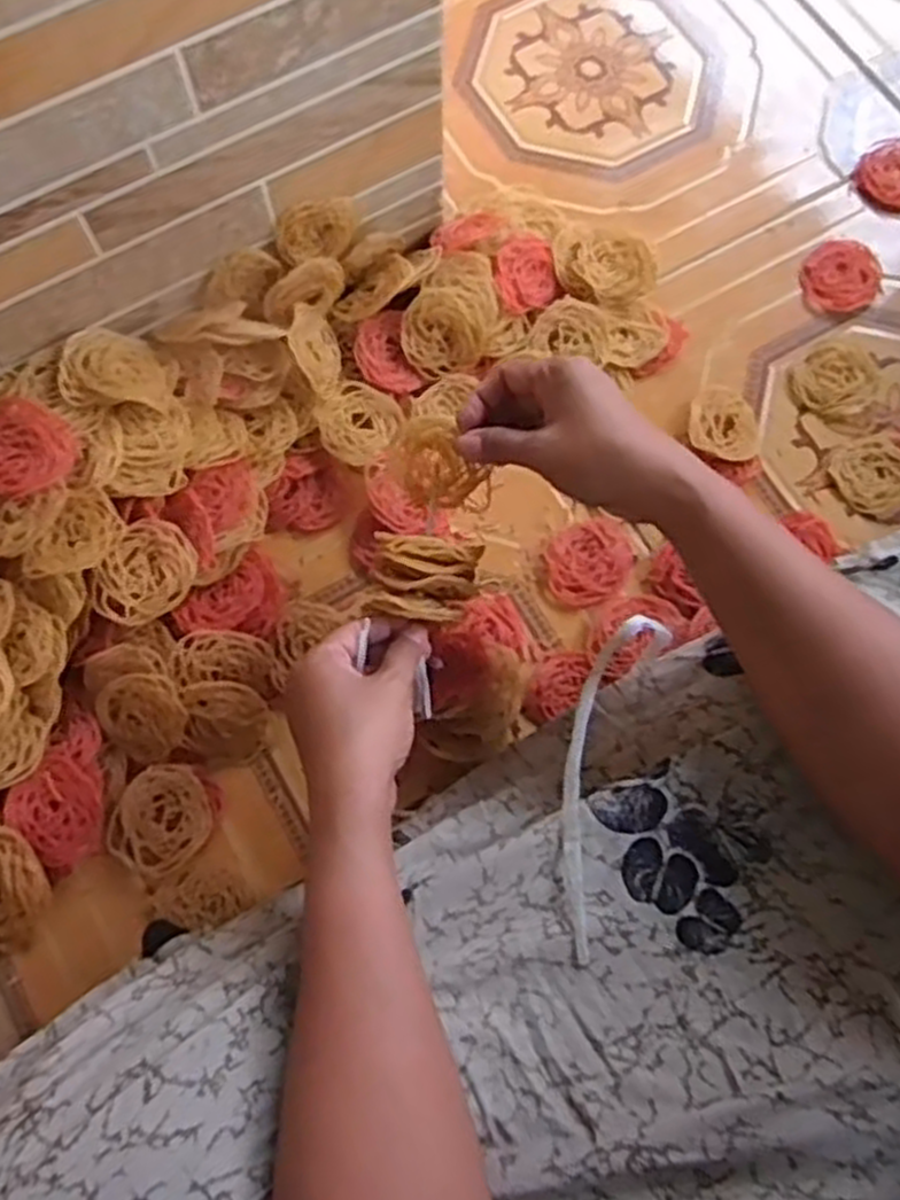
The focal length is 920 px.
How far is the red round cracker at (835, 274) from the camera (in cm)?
70.8
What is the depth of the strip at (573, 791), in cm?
51.1
